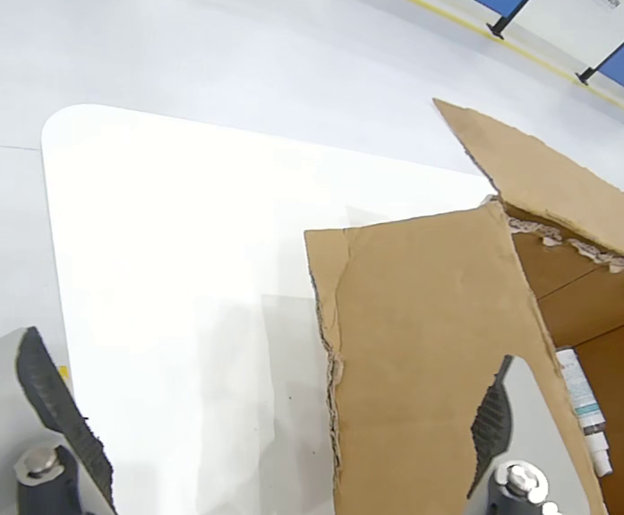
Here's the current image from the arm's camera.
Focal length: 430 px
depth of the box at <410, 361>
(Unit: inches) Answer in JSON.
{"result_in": 9}
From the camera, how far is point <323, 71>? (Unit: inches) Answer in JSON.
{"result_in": 82}
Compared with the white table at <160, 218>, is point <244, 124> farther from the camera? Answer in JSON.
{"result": true}
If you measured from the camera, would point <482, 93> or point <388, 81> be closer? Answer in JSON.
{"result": "point <388, 81>"}
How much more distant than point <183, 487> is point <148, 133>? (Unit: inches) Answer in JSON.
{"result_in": 6}
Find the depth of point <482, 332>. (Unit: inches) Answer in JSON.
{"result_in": 9}
